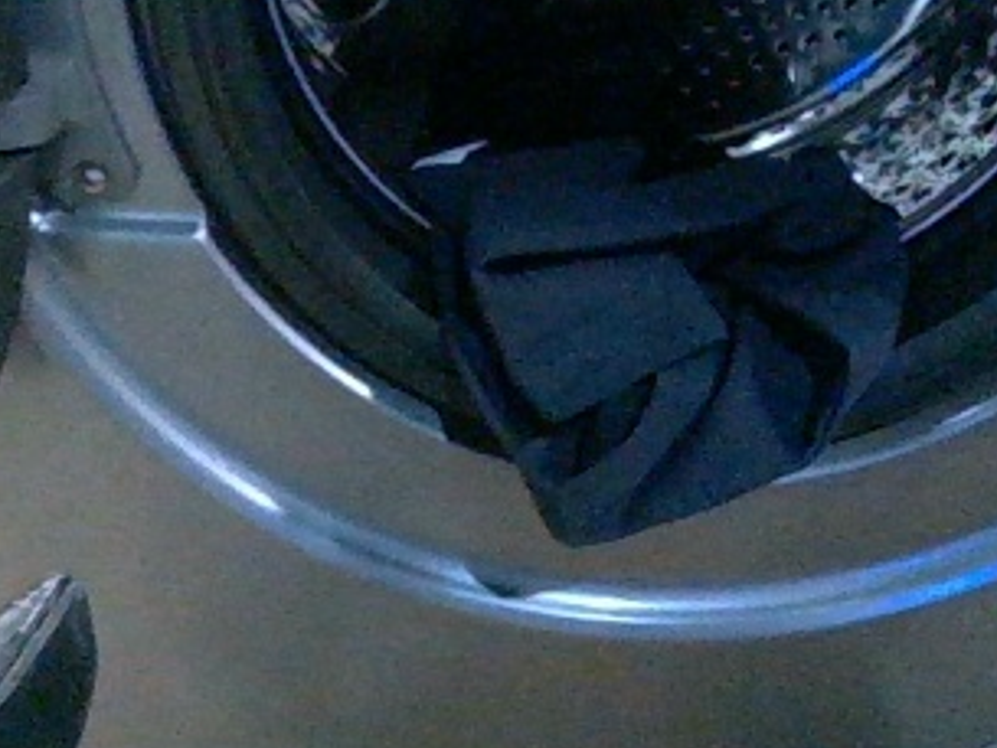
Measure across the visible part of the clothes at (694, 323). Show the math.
True span ≈ 17.0 cm
Endpoints: (453, 357), (904, 295)
Span in the image = √((904 - 453)² + (357 - 295)²) = 455 px
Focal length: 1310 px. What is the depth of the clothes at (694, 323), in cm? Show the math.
Depth = focal length × true span / span in the image = 1310 × 17.0 / 455 = 48.9 cm
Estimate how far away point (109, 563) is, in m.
0.534
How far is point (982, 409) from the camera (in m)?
0.487
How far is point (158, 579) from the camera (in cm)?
53.9
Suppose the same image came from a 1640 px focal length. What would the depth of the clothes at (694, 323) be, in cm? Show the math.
Depth = focal length × true span / span in the image = 1640 × 17.0 / 455 = 61.3 cm
